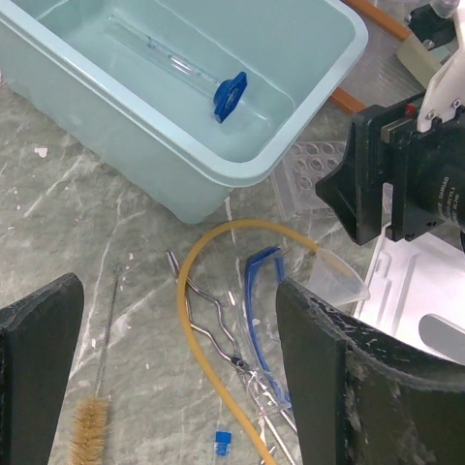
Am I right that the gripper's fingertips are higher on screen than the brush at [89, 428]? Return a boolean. True
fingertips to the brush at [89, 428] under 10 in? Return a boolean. True
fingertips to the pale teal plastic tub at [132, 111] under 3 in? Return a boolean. False
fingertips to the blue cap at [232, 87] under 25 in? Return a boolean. True
